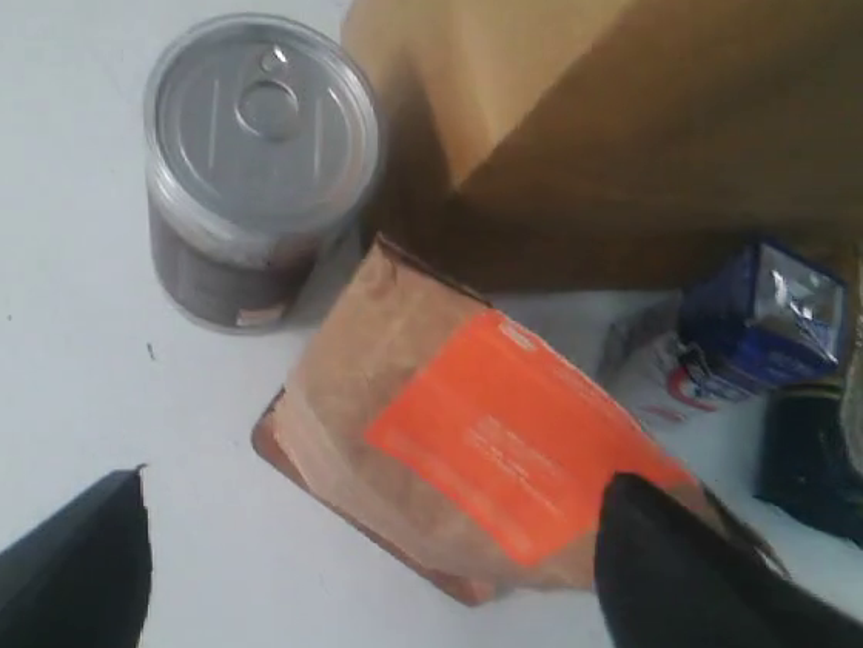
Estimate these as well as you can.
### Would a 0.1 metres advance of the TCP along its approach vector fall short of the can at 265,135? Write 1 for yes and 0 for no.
1

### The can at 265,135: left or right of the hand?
left

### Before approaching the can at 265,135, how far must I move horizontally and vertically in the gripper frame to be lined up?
left 0.034 metres, up 0.043 metres

